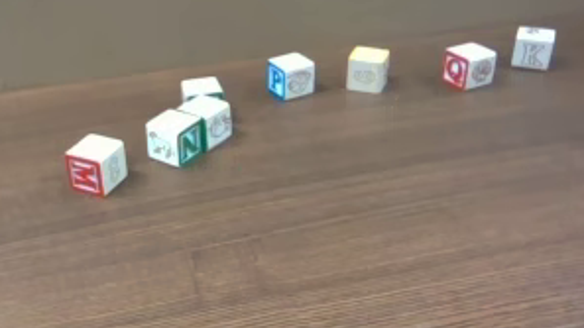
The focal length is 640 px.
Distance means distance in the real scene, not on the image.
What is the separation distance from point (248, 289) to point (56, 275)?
0.371ft

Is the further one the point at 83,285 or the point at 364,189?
the point at 364,189

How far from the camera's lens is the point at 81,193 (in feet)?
1.411

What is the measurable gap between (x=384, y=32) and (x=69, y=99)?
0.323 meters

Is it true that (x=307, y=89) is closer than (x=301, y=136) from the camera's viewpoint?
No

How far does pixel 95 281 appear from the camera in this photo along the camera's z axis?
356 millimetres

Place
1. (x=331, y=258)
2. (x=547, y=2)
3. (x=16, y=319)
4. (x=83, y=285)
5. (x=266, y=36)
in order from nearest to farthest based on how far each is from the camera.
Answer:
1. (x=16, y=319)
2. (x=83, y=285)
3. (x=331, y=258)
4. (x=266, y=36)
5. (x=547, y=2)

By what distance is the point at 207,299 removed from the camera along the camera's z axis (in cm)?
35.0

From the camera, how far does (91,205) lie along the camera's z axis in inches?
16.50

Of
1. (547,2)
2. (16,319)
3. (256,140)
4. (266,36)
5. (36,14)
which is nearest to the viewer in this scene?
(16,319)

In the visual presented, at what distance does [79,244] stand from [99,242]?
0.040 ft

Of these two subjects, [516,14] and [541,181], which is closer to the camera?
[541,181]

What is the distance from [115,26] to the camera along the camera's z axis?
0.575 m

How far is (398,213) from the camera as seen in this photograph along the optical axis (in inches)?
16.69

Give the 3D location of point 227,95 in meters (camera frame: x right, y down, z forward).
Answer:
(-0.059, -0.061, 0.564)

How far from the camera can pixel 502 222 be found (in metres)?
0.417

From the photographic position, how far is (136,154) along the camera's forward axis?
476mm

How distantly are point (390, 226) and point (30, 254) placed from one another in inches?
8.75

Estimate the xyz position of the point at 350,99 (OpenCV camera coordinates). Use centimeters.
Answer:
(4.8, -5.6, 56.2)

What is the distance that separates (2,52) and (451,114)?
1.295 ft

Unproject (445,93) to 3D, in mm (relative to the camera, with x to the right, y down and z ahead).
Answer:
(127, -61, 571)

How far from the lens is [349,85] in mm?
575

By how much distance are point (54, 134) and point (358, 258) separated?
27.1 centimetres
